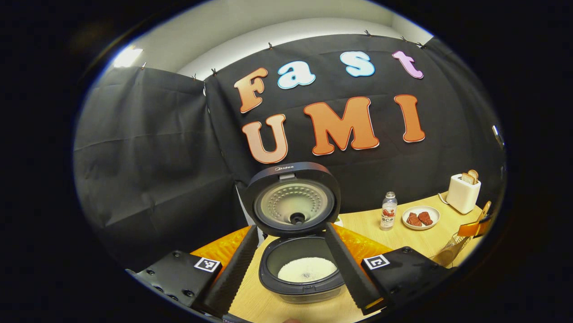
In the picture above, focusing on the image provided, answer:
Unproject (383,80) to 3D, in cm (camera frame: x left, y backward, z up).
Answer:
(-55.6, -56.3, 52.8)

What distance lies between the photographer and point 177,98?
0.757 metres

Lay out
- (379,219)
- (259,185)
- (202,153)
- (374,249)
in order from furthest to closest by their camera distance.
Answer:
(202,153), (379,219), (259,185), (374,249)

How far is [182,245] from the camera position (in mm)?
518

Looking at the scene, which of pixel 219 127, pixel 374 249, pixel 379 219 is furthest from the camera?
pixel 219 127

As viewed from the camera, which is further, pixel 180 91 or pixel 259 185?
pixel 180 91

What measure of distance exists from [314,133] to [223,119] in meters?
0.728

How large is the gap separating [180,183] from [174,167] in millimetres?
112

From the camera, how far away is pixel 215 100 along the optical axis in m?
1.025

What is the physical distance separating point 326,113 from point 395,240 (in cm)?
78.7

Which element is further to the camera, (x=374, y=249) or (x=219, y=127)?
(x=219, y=127)

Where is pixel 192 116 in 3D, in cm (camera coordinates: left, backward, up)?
(71.1, -87.7, 38.7)

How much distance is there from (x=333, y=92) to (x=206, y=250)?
0.870m

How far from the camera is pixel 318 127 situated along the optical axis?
0.761m

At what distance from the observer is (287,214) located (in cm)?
38.4

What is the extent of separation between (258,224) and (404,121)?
87.6cm

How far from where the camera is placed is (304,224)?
0.390 metres

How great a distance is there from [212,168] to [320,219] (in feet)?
2.788

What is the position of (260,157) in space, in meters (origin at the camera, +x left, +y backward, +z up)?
(0.172, -0.952, 0.031)

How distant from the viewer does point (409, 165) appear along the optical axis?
583mm

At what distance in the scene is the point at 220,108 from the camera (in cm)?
102.0

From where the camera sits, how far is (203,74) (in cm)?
103.1

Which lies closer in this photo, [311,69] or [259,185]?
[259,185]
